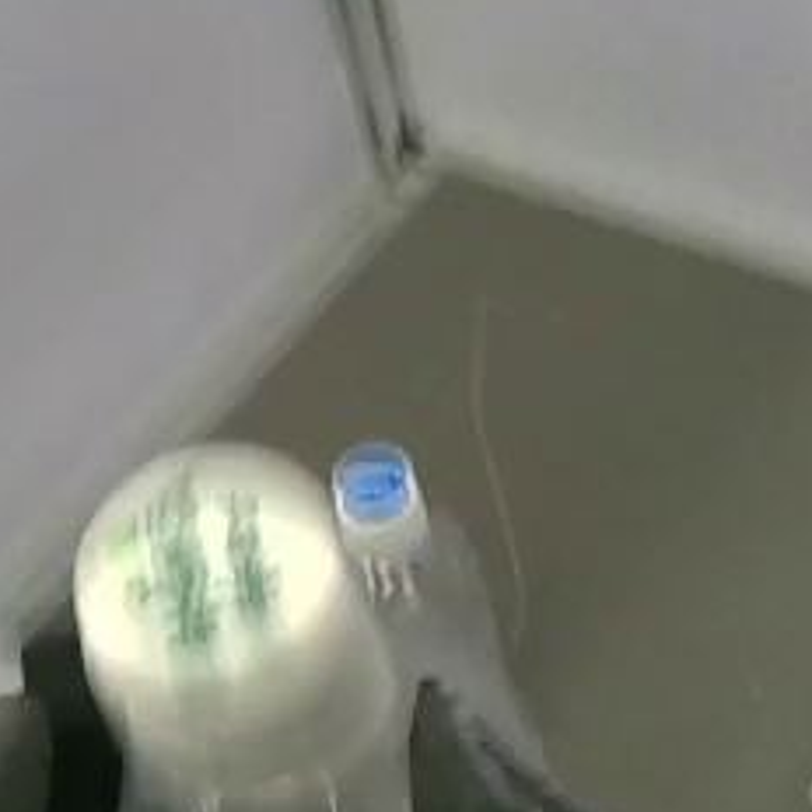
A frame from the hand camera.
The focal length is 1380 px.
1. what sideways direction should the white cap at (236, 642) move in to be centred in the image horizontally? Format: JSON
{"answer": "right"}
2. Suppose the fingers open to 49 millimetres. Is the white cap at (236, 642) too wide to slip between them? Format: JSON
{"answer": false}
